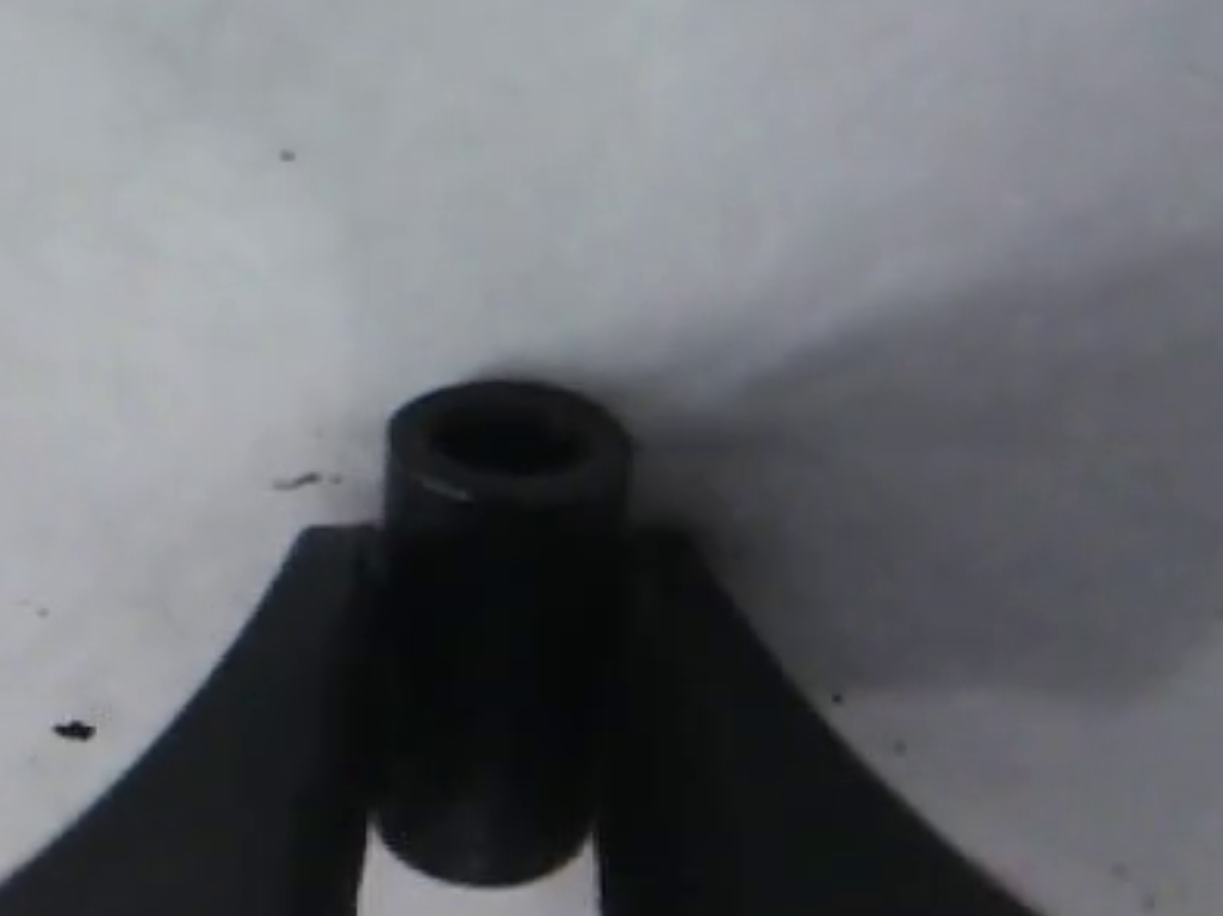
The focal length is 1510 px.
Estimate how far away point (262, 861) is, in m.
0.07
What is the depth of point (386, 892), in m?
0.09
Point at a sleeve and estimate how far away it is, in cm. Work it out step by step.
Location: (501, 666)
Edges: (487, 887), (511, 381)
Apparent size = √((511 - 487)² + (887 - 381)²) = 507 px
Real size ≈ 3.6 cm
Depth = focal length × real size / apparent size = 1510 × 3.6 / 507 = 10.7 cm
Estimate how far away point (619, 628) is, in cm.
10.4
